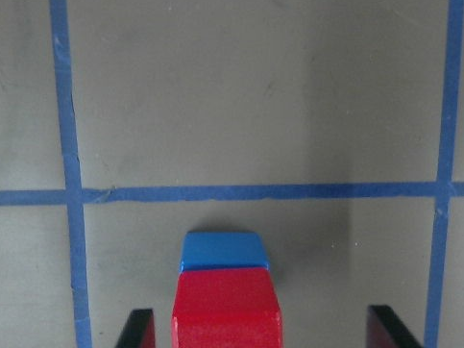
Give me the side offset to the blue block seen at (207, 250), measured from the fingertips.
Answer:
2.2 centimetres left
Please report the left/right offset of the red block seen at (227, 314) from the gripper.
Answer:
1.1 centimetres left
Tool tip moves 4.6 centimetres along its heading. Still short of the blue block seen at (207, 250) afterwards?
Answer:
yes
